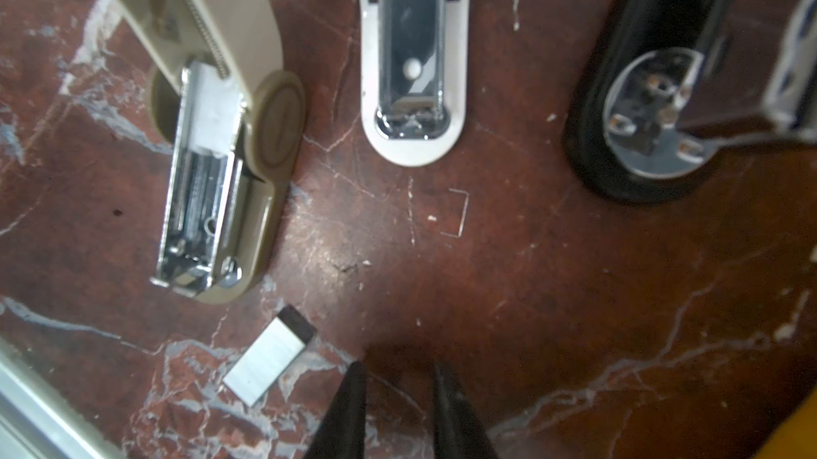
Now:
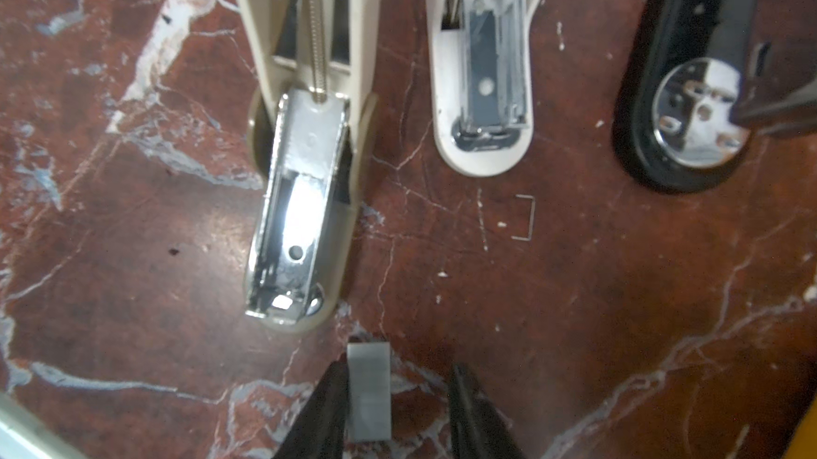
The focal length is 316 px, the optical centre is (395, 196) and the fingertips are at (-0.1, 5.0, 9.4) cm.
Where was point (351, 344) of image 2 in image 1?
[275, 319]
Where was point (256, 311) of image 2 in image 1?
[161, 279]
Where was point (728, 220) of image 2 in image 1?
[693, 239]
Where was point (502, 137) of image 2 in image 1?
[429, 125]
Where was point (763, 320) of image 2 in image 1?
[718, 353]
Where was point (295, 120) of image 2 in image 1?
[201, 94]
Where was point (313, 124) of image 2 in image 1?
[217, 100]
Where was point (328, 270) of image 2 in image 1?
[247, 245]
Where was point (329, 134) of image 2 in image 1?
[231, 111]
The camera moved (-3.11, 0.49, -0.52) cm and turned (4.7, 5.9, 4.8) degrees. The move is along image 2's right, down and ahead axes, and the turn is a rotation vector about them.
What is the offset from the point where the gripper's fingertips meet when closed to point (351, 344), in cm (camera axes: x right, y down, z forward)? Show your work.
Match in image 1: (275, 319)
Lens distortion: small
With the camera's turn undone = (275, 319) rotated by (-4.7, -5.9, -4.8) degrees = (244, 368)
Parallax in x = 244 - 351 = -107 px
Pixels from centre = 244 - 395 = -151 px
Depth = (focal length * move right - pixels from centre * move ahead) / parallax = (316 * (-3.11) - (-151) * (-0.52)) / (-107) = (-982.76 - 78.52) / (-107) = -1061.28 / (-107) = 9.9 cm
Right of the camera ≈ -1.4 cm
Down from the camera ≈ 4.4 cm
Offset = (right, down, depth) - fingertips = (-1.4, 4.4, 9.9) - (-0.1, 5.0, 9.4) = (-1.3, -0.6, 0.5) cm
If I closed now, would that point be between the fingertips? maybe
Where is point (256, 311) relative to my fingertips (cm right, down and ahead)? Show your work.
Match in image 1: (161, 279)
Lens distortion: small
With the camera's turn undone = (161, 279) rotated by (-4.7, -5.9, -4.8) degrees = (108, 340)
Parallax in x = 108 - 256 = -148 px
Pixels from centre = 108 - 395 = -287 px
Depth = (focal length * move right - pixels from centre * move ahead) / parallax = (316 * (-3.11) - (-287) * (-0.52)) / (-148) = (-982.76 - 149.24) / (-148) = -1132 / (-148) = 7.6 cm
Right of the camera ≈ -3.4 cm
Down from the camera ≈ 2.6 cm
Offset = (right, down, depth) - fingertips = (-3.4, 2.6, 7.6) - (-0.1, 5.0, 9.4) = (-3.3, -2.4, -1.8) cm
If I closed now, would that point be between the fingertips? no
